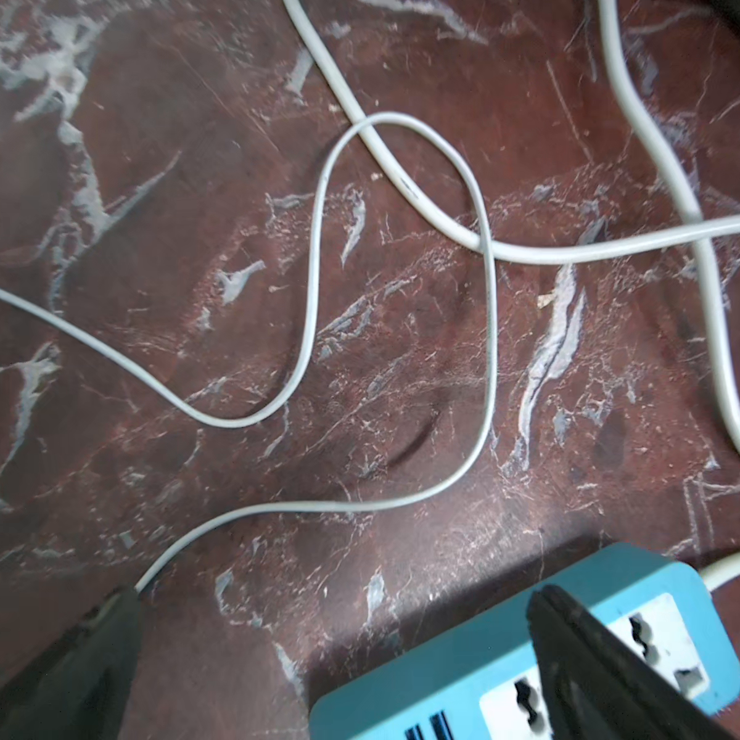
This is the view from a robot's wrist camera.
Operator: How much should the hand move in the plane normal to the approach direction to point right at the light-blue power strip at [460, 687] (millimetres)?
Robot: Move 45 mm to the right and 74 mm down.
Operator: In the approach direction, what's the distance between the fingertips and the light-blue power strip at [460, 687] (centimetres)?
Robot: Approximately 2.2 cm.
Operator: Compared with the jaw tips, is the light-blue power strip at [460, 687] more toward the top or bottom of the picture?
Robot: The light-blue power strip at [460, 687] is nearer the bottom of the picture than the jaw tips.
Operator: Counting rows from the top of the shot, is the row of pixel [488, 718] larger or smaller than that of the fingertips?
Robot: The row number is larger for pixel [488, 718].
